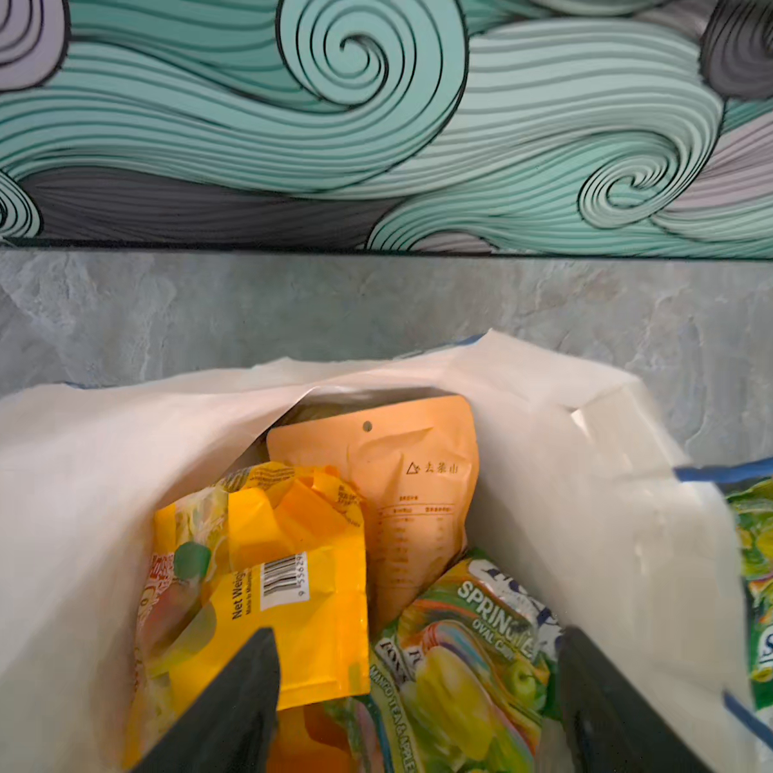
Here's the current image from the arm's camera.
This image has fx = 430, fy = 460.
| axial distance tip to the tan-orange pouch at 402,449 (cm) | 20.6 |
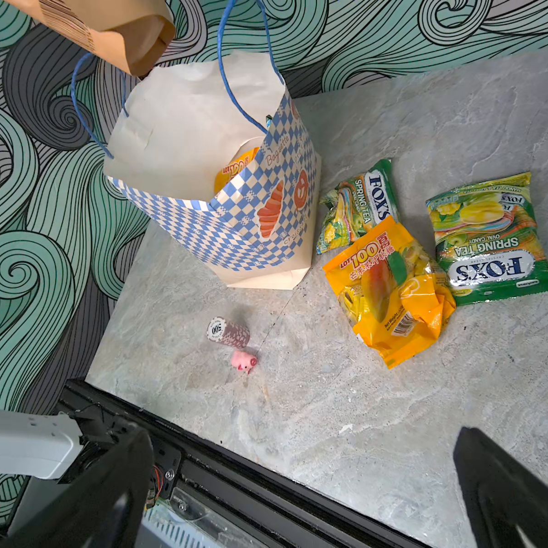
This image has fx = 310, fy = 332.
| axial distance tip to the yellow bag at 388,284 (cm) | 29.6 |
